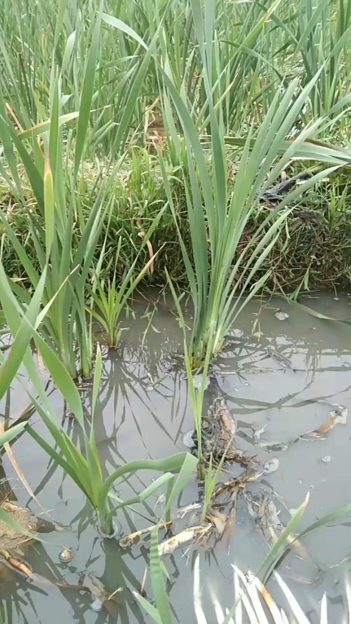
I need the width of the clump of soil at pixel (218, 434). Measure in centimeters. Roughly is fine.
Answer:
11
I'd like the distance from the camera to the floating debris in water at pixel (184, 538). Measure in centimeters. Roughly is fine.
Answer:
143
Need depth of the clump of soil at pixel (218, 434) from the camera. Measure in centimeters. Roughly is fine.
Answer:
167
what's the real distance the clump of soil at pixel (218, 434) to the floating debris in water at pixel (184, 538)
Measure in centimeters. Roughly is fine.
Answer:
32
